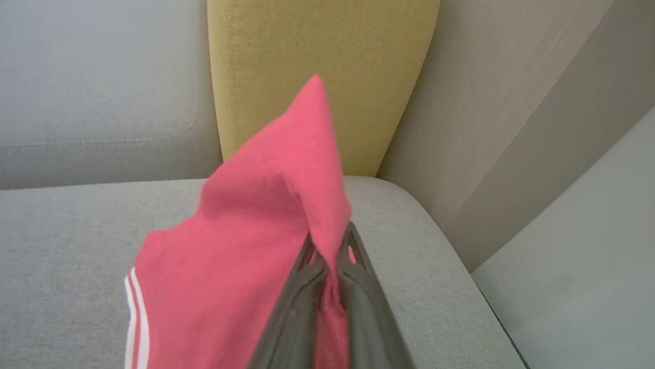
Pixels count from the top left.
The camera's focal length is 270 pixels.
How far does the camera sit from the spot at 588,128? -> The estimated depth of the spot at 588,128 from the camera is 34.8 cm.
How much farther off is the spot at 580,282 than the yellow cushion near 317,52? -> The front-to-back separation from the yellow cushion near 317,52 back to the spot at 580,282 is 6.3 cm.
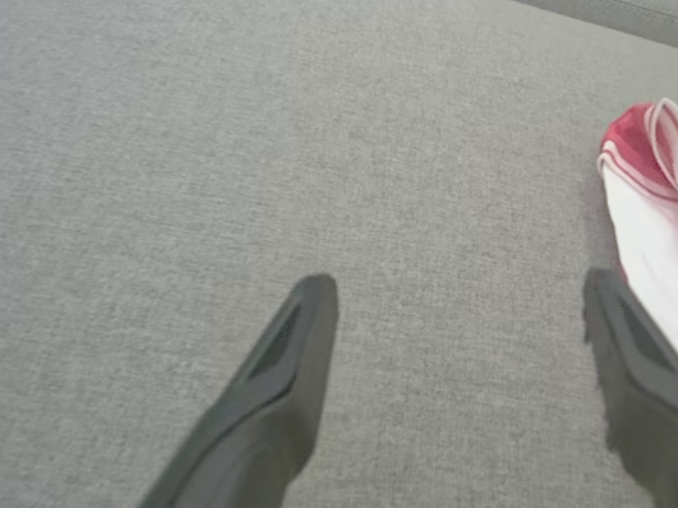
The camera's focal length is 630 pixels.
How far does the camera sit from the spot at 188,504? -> The estimated depth of the spot at 188,504 from the camera is 6.7 cm.
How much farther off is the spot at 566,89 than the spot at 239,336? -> The front-to-back separation from the spot at 239,336 back to the spot at 566,89 is 11.9 cm.
